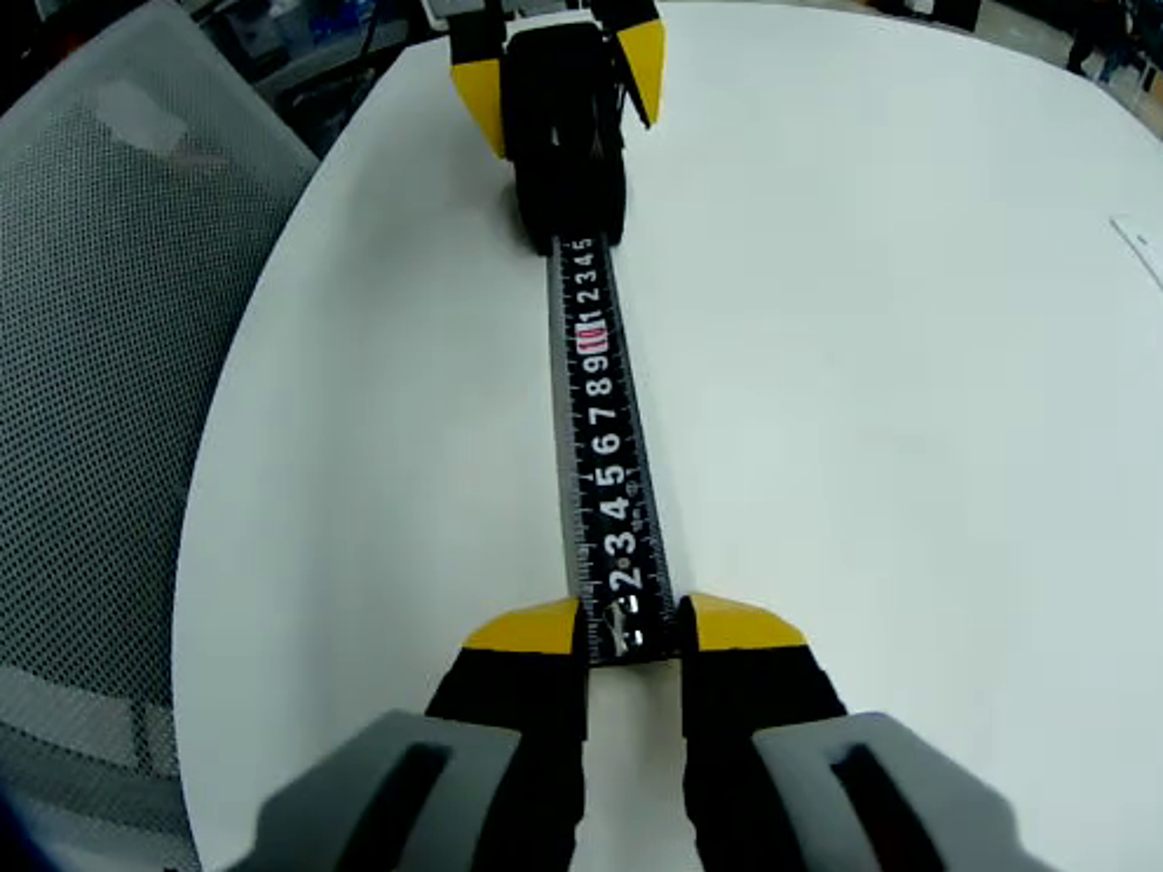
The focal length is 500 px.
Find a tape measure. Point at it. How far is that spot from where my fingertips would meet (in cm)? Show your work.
Where the fingertips would meet: pixel (654, 595), depth ≈ 12.5 cm
Tape measure: pixel (627, 596), depth ≈ 11.8 cm
Ahead = object depth − fingertip depth = 11.8 − 12.5 = -0.7 cm
Right of the fingertips ≈ -0.7 cm
Down from the fingertips ≈ -0.4 cm
Distance = √(ahead² + right² + down²) = √((-0.7)² + (-0.7)² + (-0.4)²) = 1.1 cm
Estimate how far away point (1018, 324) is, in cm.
18.0
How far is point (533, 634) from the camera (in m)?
0.08
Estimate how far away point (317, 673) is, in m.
0.11
